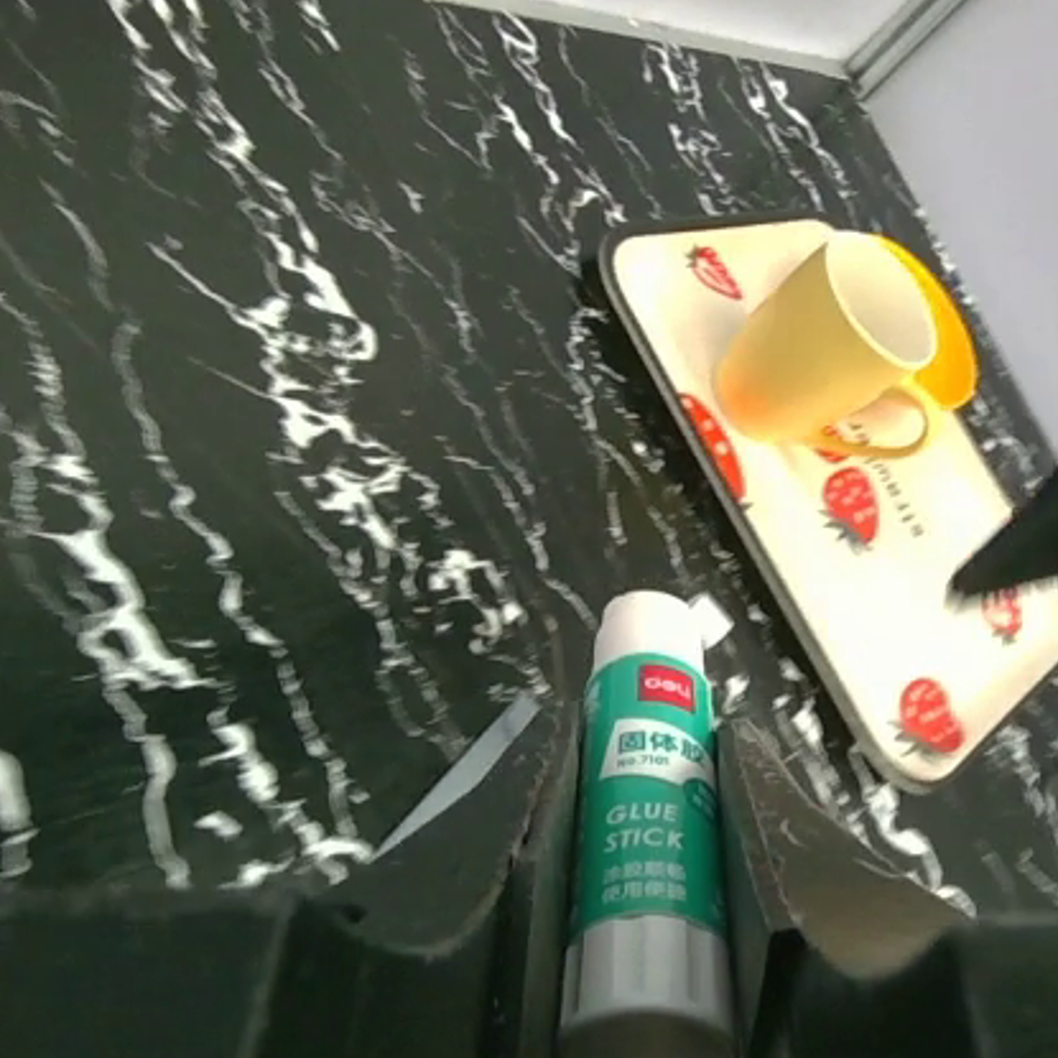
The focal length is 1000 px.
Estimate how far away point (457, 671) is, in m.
0.398
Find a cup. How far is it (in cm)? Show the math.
Pixel: (837, 342)
Endpoints: (775, 441), (921, 295)
Span in the image = sqrt((921 - 775)**2 + (441 - 295)**2) = 206 px
True span ~ 10.9 cm
Distance from the camera = focal length * true span / span in the image = 1000 * 10.9 / 206 = 52.9 cm
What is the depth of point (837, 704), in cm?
51.9
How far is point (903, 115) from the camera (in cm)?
88.3
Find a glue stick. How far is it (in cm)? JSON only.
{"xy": [646, 1033], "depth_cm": 9.6}
